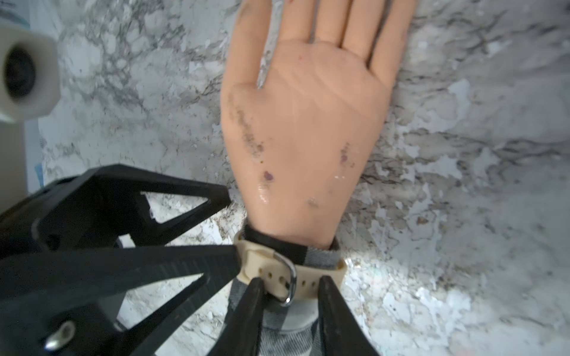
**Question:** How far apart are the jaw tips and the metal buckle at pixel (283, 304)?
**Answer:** 0.2 in

